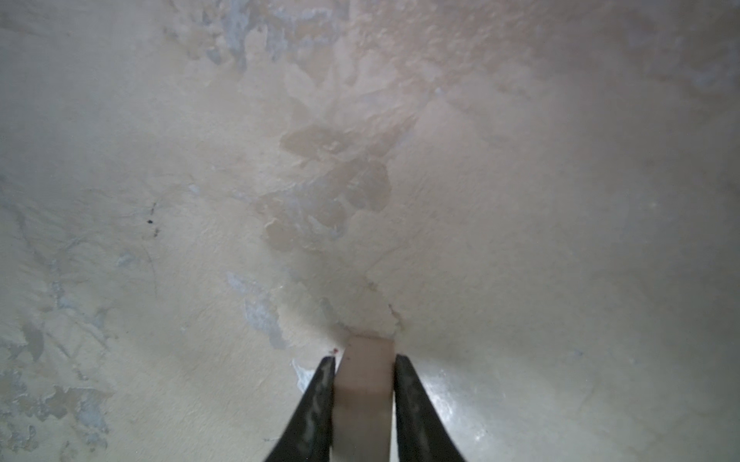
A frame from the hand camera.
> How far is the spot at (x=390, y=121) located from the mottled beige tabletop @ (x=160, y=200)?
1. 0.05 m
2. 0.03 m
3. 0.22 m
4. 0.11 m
4
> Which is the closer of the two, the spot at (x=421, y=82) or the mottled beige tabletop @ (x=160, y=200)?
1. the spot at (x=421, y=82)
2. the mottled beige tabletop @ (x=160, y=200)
1
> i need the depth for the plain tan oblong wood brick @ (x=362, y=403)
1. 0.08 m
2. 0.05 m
1
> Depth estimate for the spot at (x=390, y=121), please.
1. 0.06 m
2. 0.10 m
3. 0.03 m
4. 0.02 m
2
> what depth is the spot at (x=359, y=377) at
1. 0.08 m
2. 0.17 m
1
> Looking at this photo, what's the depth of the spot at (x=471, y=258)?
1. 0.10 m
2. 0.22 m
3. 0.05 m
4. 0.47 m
1
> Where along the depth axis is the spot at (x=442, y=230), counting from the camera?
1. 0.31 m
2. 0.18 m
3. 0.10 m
3
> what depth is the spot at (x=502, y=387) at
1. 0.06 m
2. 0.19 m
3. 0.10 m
3
